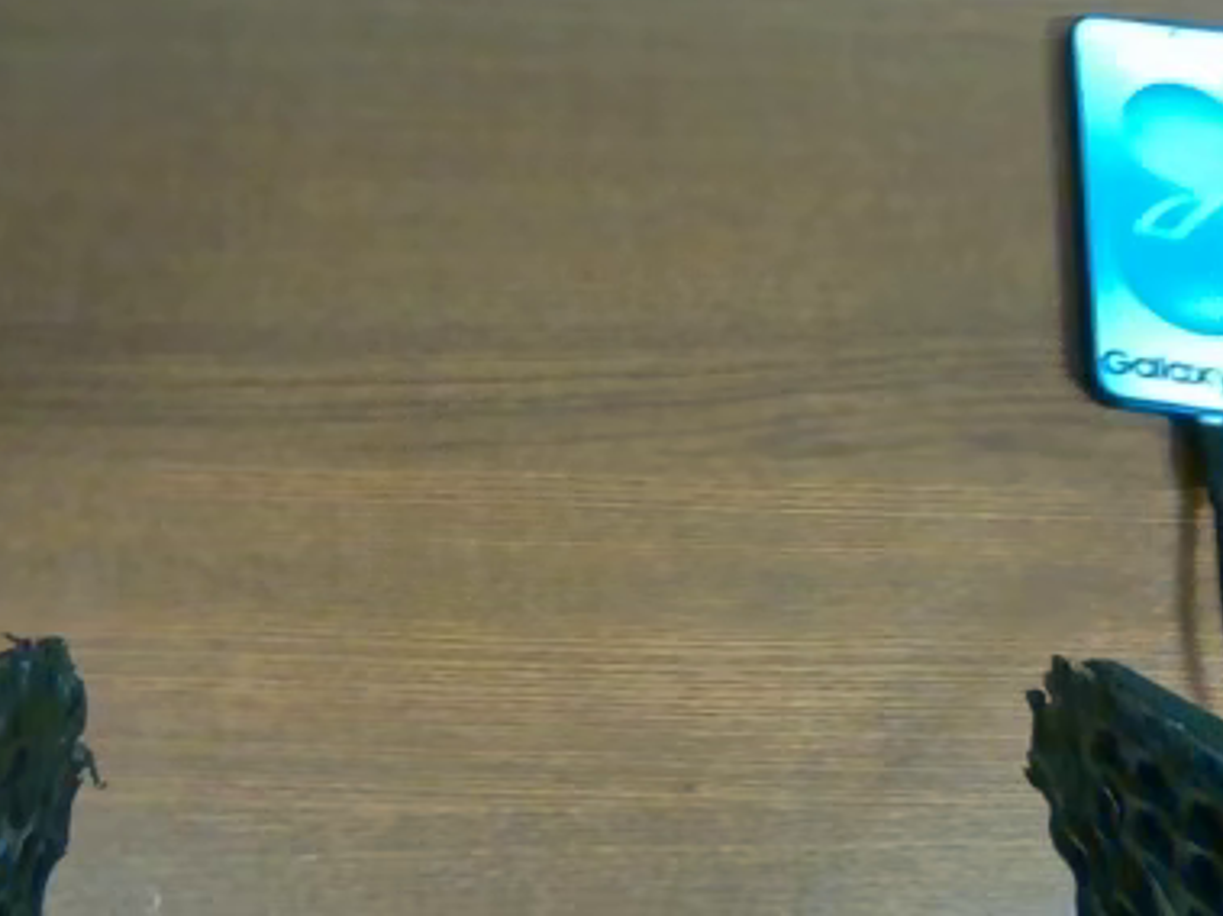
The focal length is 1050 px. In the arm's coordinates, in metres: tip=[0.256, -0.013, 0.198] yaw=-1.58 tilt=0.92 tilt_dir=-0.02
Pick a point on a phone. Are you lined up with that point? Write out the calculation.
Phone: pixel (1202, 291)
Where the gripper would land if lowered straight down: (553, 806)
Error right in the image ≈ 0.215 m
Error up in the image ≈ 0.159 m
Image right, in the arm's axes = (cos(yaw), sin(yaw)) = (cos(-1.58), sin(-1.58)) = (-0.009, -1.000)
Image up, in the arm's axes = (-sin(yaw), cos(yaw)) = (1.000, -0.009)
Move = error right × image right + error up × image up = 0.215 × (-0.009, -1.000) + 0.159 × (1.000, -0.009) = (0.157, -0.216) m
New position = tip + move = (0.256, -0.013) + (0.157, -0.216) = (0.413, -0.229) m
Distance to move = √(0.157² + (-0.216)²) = 0.267 m
Lined up (within 0.02 m)? 0.267 ≥ 0.02, so no
